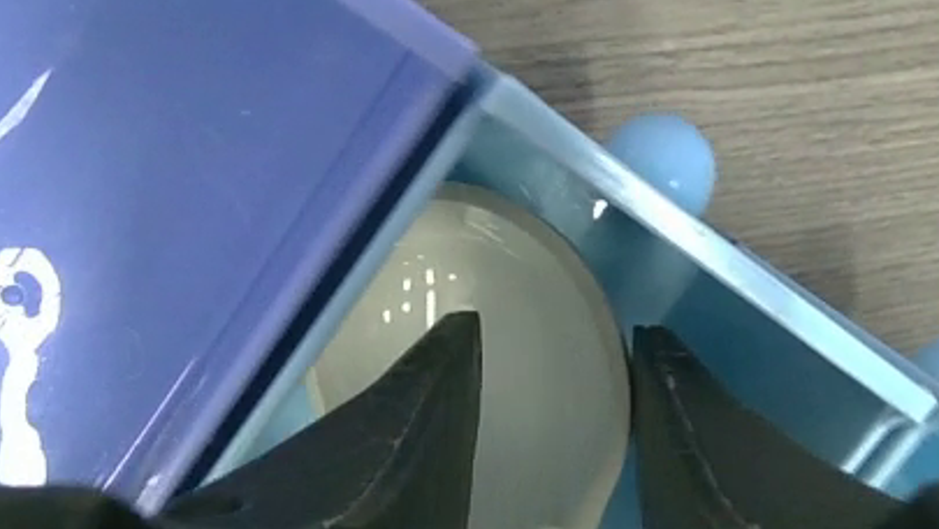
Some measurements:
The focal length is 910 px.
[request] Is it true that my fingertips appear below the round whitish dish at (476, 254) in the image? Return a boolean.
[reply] true
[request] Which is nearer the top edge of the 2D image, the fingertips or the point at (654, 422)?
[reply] the fingertips
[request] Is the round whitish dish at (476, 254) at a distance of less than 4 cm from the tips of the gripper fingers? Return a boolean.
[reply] true
